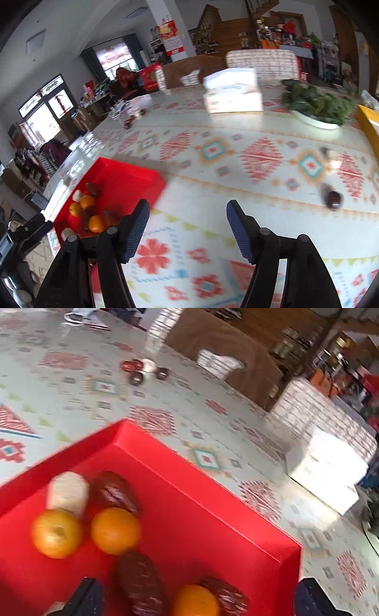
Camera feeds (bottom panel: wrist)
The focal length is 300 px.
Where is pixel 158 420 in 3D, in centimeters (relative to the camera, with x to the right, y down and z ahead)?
(-4.4, -6.0, 42.3)

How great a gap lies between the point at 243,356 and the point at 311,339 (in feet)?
10.918

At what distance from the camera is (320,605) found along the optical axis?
8.4 centimetres

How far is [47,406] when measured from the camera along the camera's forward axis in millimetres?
319

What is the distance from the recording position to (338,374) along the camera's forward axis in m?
2.723

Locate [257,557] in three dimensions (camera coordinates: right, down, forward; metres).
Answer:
(0.071, 0.098, 0.293)

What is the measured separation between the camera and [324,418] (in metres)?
0.956

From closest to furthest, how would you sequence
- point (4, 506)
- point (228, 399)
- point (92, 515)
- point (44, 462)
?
point (4, 506), point (44, 462), point (92, 515), point (228, 399)

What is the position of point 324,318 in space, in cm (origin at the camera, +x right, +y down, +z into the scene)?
(201.4, -226.3, 387.3)

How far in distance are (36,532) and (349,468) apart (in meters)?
0.523

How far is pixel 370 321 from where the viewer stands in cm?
383.7

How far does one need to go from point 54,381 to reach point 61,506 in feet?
0.799

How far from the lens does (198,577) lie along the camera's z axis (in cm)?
23.6

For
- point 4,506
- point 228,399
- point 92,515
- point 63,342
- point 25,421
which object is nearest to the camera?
point 4,506

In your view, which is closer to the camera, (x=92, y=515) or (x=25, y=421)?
(x=92, y=515)

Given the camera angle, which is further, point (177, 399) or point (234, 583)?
point (177, 399)

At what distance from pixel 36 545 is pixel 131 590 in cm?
7.0

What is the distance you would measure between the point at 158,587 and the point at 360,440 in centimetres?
101.6

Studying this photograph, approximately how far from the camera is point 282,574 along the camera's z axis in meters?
0.284

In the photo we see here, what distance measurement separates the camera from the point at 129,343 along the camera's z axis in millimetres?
656

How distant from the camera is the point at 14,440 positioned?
0.830 ft

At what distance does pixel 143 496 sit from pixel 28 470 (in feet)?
0.386

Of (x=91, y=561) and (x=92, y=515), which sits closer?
(x=91, y=561)
